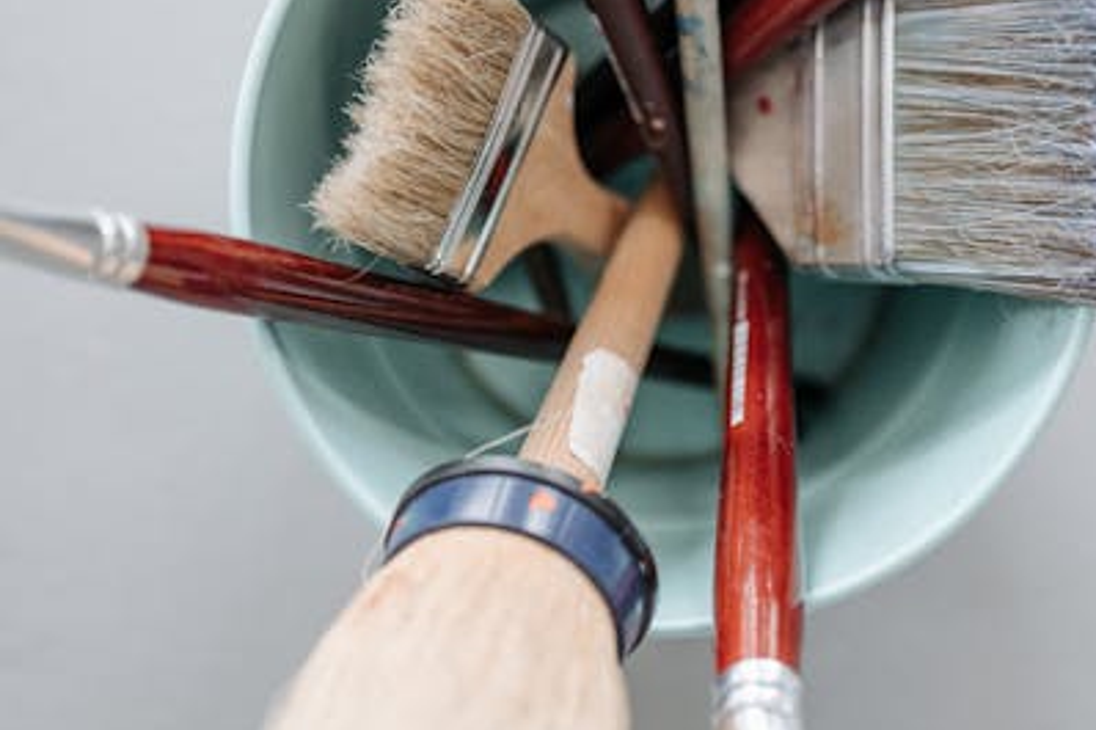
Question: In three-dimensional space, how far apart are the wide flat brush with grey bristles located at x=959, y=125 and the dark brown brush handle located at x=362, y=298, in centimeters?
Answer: ~9.2 centimeters

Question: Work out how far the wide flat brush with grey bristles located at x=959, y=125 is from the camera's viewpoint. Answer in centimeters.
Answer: Around 41.3 centimeters.

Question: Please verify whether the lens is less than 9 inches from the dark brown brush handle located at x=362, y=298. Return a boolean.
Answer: false

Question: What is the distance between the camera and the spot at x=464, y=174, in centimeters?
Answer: Its depth is about 40.5 centimeters.

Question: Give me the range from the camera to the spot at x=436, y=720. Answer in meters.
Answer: It's 0.339 meters away.

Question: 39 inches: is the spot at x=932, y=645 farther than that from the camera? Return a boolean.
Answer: false

